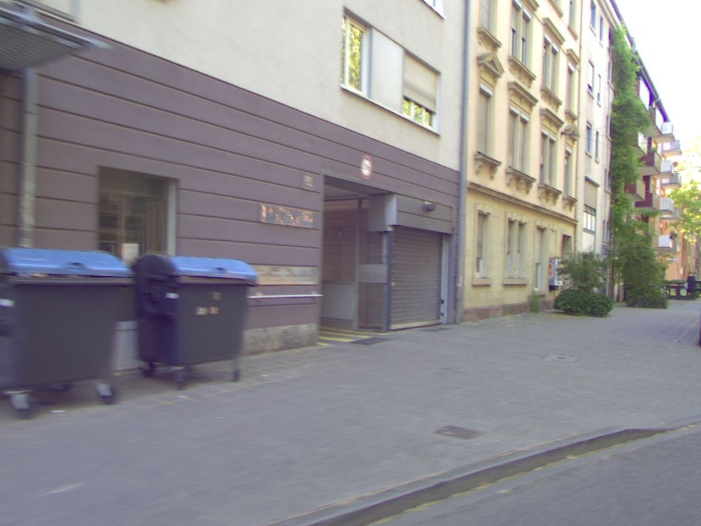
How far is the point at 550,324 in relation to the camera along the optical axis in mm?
16334

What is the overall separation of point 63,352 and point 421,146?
10353mm

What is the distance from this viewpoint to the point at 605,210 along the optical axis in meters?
32.6

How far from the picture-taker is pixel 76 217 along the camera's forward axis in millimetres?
6268

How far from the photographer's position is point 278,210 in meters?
9.40

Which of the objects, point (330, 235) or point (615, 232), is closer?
point (330, 235)

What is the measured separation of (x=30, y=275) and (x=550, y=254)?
21547 millimetres

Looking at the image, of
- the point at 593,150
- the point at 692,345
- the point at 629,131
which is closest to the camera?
the point at 692,345

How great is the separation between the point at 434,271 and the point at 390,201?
3.41m

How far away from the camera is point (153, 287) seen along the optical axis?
6.43 metres

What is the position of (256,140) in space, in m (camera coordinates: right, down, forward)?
(-1.43, -1.79, 8.95)

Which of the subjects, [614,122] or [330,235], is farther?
[614,122]

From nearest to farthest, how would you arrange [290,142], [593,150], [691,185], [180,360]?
[180,360], [290,142], [593,150], [691,185]

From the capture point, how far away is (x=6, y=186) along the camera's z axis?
18.3 feet

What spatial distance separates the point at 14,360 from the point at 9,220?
1.69 m

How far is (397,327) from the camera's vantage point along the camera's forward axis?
45.2ft

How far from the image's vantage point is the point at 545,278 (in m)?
23.7

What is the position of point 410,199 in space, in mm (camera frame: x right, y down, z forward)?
(1289, -1321, 13377)

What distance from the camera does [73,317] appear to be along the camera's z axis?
5.09 m

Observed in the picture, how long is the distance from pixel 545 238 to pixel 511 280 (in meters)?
4.94

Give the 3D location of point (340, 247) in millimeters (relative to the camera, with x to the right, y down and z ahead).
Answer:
(-302, -447, 17448)

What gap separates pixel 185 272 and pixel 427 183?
8.93 m
